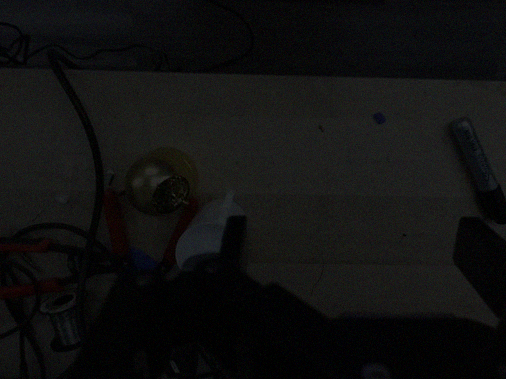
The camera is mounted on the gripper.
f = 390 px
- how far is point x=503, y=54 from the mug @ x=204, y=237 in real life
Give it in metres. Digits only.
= 1.316
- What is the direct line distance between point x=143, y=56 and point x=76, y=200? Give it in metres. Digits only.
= 0.915
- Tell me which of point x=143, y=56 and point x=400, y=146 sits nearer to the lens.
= point x=400, y=146
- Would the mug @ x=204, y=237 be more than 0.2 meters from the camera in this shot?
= yes
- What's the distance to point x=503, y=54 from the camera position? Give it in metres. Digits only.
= 1.235
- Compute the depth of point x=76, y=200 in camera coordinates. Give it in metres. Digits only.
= 0.480
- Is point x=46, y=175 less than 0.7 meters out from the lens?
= yes
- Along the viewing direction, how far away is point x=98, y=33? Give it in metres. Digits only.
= 1.259
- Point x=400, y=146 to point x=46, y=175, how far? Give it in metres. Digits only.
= 0.414
